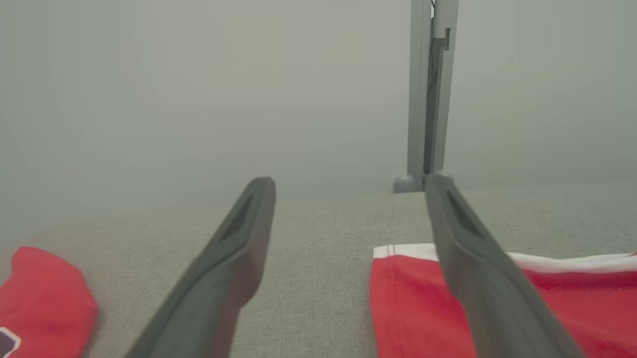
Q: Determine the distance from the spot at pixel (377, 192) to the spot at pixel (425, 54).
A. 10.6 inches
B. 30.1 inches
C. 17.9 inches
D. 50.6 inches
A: A.
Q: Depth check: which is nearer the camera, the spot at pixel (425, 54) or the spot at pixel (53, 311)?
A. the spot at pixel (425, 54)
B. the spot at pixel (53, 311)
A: B.
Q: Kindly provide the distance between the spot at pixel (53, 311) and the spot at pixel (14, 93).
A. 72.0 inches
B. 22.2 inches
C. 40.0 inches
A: B.
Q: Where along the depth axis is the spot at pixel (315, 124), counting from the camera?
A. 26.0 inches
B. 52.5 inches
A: A.
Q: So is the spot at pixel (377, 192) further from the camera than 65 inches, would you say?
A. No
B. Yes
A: A.
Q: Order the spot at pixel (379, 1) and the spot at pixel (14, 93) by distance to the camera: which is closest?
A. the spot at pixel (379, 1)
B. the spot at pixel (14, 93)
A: A.
